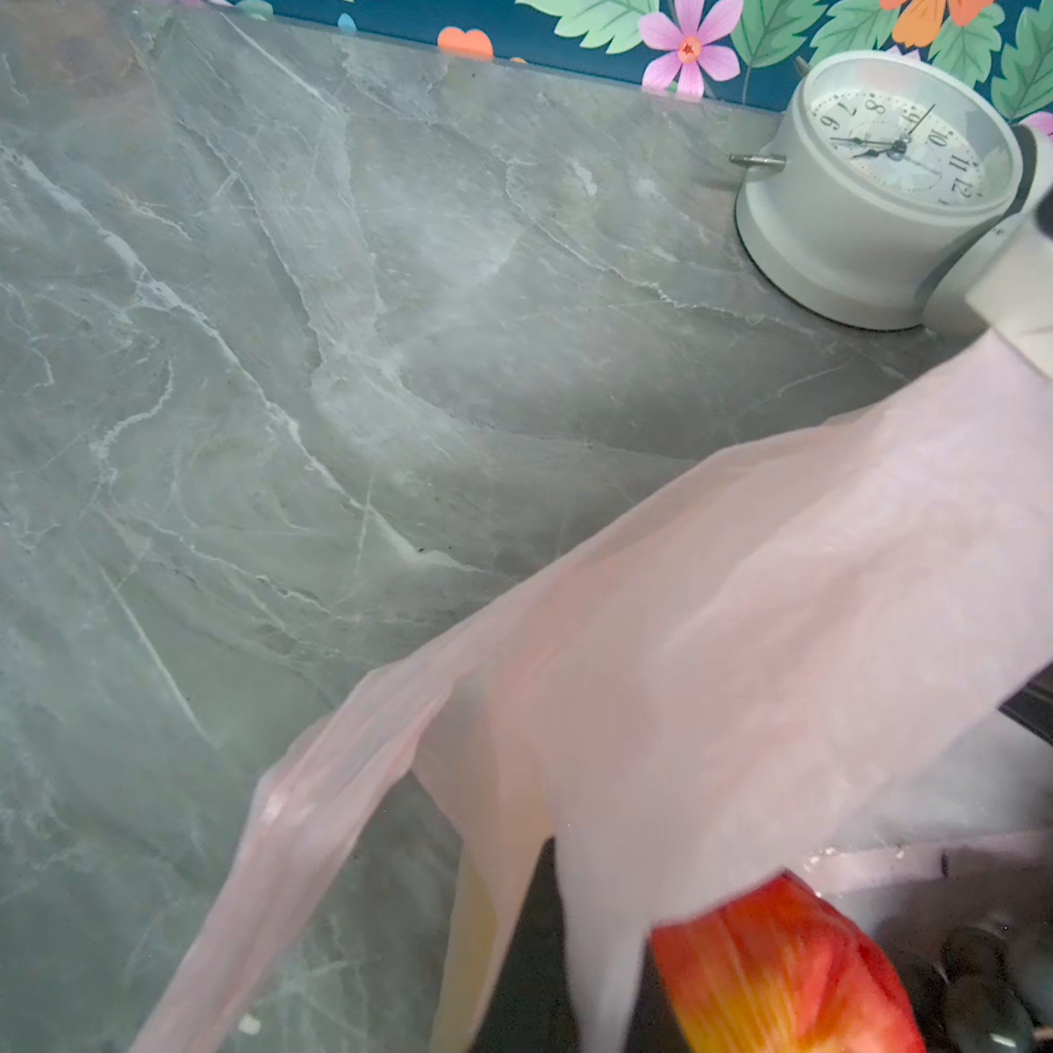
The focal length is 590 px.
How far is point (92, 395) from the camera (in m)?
0.21
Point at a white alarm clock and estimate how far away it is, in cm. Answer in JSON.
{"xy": [888, 173], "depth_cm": 25.3}
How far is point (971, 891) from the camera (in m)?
0.18
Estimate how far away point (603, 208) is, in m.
0.29
